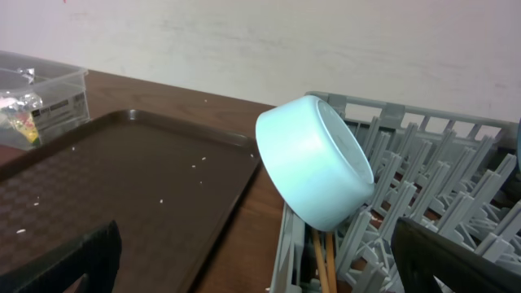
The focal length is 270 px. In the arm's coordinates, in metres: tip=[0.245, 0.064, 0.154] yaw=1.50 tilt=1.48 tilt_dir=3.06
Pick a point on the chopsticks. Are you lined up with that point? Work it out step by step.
Chopsticks: pixel (323, 264)
Where the gripper would land if lowered vertically: below the picture
Error right in the picture ≈ 0.072 m
Error up in the picture ≈ 0.094 m
Picture right, in the arm's axes = (cos(yaw), sin(yaw)) = (cos(1.50), sin(1.50)) = (0.071, 0.997)
Picture up, in the arm's axes = (-sin(yaw), cos(yaw)) = (-0.997, 0.071)
Move = error right * picture right + error up * picture up = 0.072 * (0.071, 0.997) + 0.094 * (-0.997, 0.071) = (-0.089, 0.078) m
New position = tip + move = (0.245, 0.064) + (-0.089, 0.078) = (0.156, 0.142) m
Length of the move = sqrt((-0.089)^2 + 0.078^2) = 0.118 m
Lined up (within 0.02 m)? 0.118 >= 0.02, so no
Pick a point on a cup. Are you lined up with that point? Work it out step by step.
Cup: pixel (313, 163)
Where the gripper would land if lowered vertically: below the picture
Error right in the picture ≈ 0.041 m
Error up in the picture ≈ 0.091 m
Picture right, in the arm's axes = (cos(yaw), sin(yaw)) = (cos(1.50), sin(1.50)) = (0.071, 0.997)
Picture up, in the arm's axes = (-sin(yaw), cos(yaw)) = (-0.997, 0.071)
Move = error right * picture right + error up * picture up = 0.041 * (0.071, 0.997) + 0.091 * (-0.997, 0.071) = (-0.088, 0.047) m
New position = tip + move = (0.245, 0.064) + (-0.088, 0.047) = (0.157, 0.111) m
Length of the move = sqrt((-0.088)^2 + 0.047^2) = 0.100 m
Lined up (within 0.02 m)? 0.100 >= 0.02, so no
